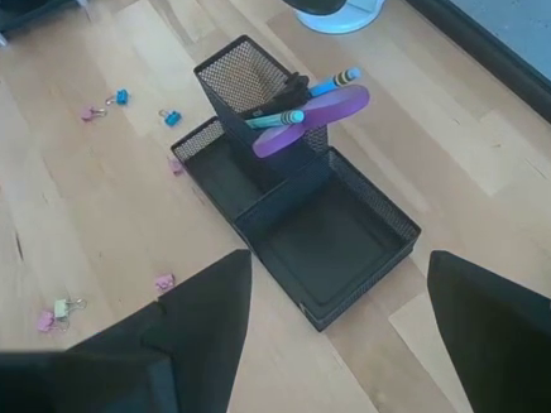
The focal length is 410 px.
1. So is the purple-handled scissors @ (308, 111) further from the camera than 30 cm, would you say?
No
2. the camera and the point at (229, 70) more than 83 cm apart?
No
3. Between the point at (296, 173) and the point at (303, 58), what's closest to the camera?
point at (296, 173)
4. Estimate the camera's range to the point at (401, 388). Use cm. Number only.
30.2
